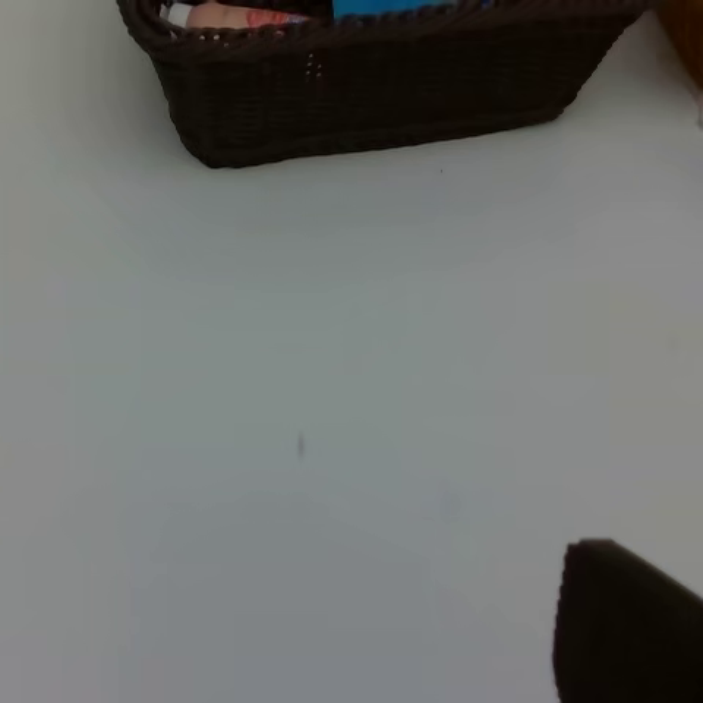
(1) Is the gap between the fingertips and the dark brown basket seen at column 380, row 97 smaller than 20 inches? (yes/no)
Solution: yes
